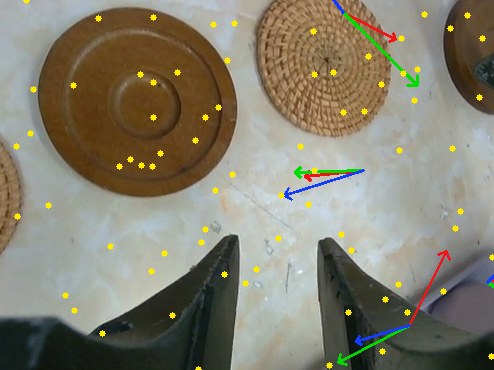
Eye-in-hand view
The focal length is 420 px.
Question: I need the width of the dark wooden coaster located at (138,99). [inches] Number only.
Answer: 4.2

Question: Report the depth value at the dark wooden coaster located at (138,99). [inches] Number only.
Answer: 9.6

